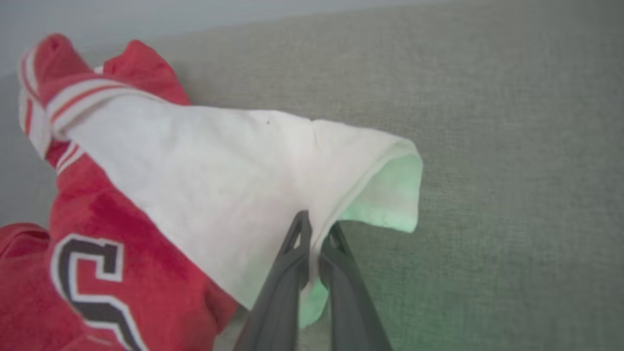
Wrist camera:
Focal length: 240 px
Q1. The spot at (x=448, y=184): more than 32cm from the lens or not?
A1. No

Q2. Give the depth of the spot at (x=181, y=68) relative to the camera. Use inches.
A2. Looks like 10.7in.

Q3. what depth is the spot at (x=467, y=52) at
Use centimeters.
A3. About 18.9cm from the camera.

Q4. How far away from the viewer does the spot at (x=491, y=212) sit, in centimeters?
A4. Estimated at 14.0cm.

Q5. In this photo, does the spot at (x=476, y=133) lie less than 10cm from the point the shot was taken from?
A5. No

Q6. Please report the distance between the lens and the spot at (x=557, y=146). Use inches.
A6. 5.7in from the camera.

